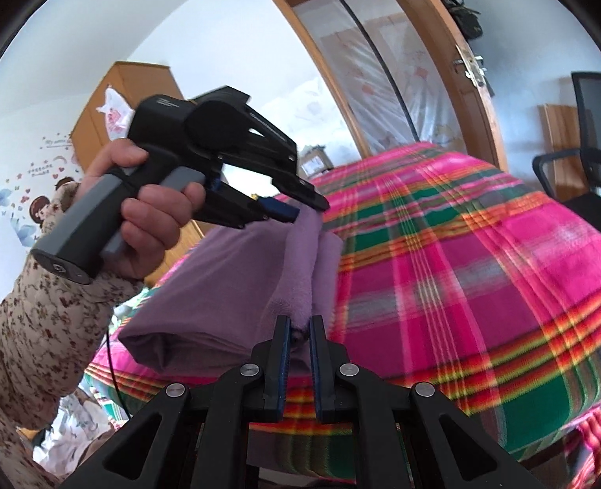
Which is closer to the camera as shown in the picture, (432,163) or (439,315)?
(439,315)

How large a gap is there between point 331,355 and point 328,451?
0.177 feet

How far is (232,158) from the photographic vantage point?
17.9 centimetres

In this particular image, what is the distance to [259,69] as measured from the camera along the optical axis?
132.0cm

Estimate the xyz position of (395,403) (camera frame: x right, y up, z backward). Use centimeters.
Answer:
(3.0, -5.0, -6.1)

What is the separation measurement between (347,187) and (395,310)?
37.3cm

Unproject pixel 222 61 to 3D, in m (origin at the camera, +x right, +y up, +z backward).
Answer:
(-0.558, 1.328, -1.312)

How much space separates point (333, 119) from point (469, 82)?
908mm

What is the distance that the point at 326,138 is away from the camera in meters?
1.478

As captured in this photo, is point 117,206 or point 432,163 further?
point 432,163

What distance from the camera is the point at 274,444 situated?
97mm

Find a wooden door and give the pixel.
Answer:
(441, 67)

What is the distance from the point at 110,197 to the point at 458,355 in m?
0.222

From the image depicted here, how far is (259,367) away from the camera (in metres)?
0.078

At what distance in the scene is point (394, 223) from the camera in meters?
0.258

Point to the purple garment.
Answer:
[225, 287]

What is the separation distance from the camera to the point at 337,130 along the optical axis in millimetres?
1437

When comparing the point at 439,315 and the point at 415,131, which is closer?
the point at 439,315

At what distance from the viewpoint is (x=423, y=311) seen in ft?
0.446

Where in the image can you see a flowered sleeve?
(40, 323)
